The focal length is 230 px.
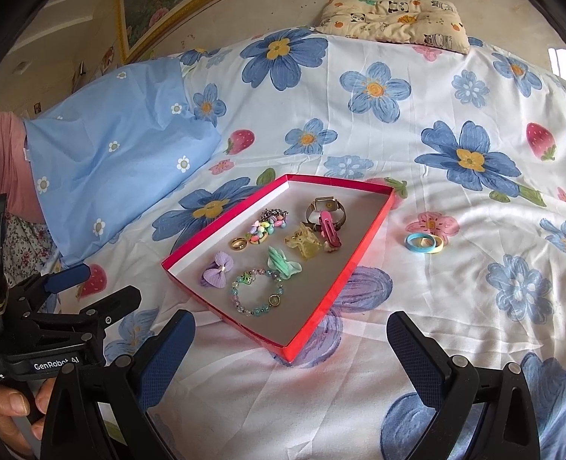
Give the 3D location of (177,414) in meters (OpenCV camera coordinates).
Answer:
(-0.091, 0.153, 0.134)

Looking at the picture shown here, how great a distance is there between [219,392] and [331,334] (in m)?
0.11

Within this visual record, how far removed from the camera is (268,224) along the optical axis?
32.8 cm

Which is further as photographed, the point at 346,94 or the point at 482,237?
the point at 346,94

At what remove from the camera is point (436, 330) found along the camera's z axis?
0.16 metres

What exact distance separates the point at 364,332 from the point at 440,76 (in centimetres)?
62.5

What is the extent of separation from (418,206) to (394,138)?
0.27m

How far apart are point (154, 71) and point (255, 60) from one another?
47.5 cm

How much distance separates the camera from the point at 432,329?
0.523ft

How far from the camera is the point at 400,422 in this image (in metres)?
0.10

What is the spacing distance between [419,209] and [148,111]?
91.2 cm

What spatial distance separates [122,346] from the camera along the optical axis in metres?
0.23

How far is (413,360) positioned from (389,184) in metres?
0.38

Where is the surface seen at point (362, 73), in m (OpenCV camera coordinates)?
(0.200, -0.404, 0.471)

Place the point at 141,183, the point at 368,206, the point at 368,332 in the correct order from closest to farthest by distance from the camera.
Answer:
1. the point at 368,332
2. the point at 368,206
3. the point at 141,183

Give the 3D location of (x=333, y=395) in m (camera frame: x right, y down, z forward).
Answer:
(0.036, 0.120, 0.135)

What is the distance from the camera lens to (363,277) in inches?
9.04

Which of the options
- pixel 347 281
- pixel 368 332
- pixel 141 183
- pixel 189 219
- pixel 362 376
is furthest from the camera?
pixel 141 183

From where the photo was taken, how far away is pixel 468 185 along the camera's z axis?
34.3 centimetres

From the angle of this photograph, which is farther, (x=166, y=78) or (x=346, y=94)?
(x=166, y=78)

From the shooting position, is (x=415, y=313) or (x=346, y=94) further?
(x=346, y=94)

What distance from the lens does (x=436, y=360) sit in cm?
5.9

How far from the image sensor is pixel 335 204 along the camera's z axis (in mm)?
335
